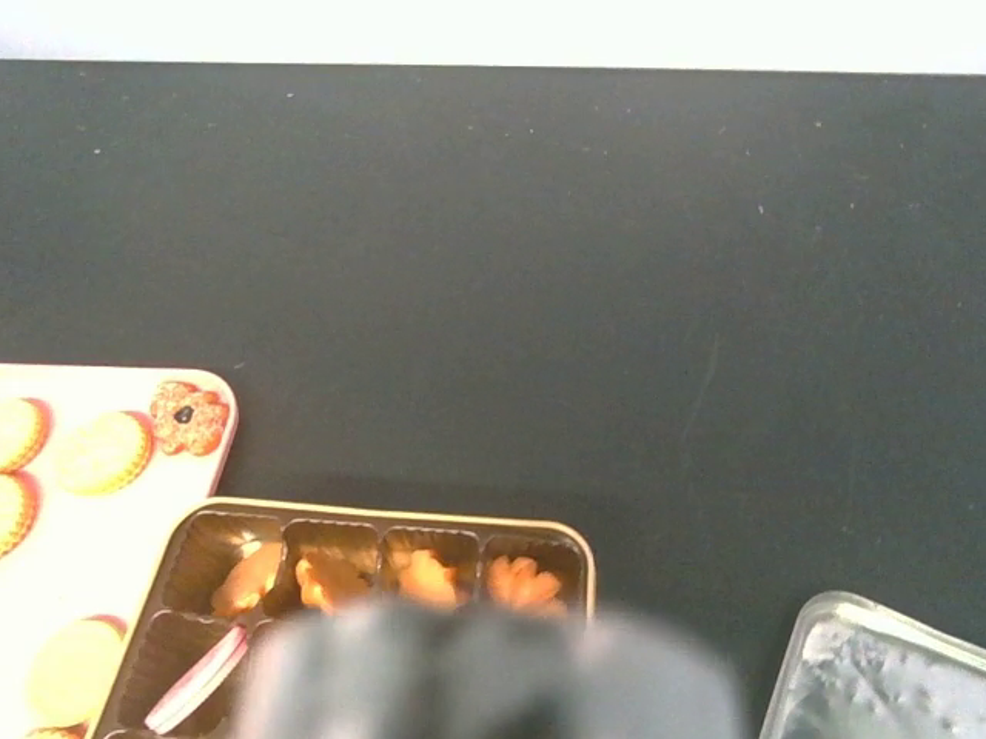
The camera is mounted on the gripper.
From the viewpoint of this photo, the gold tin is twenty-seven centimetres away.
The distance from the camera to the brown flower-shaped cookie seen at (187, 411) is thirty-six centimetres.
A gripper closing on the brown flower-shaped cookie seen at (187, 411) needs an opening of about four centimetres.
